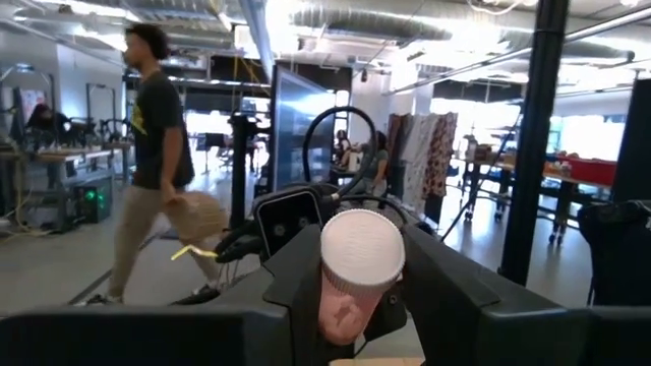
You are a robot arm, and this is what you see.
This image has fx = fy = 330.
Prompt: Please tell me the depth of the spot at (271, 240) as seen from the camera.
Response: 25.0 centimeters

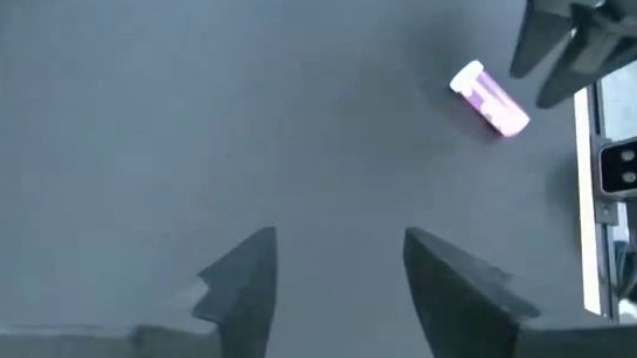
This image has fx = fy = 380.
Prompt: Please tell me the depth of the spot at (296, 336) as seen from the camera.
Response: 22.2 centimeters

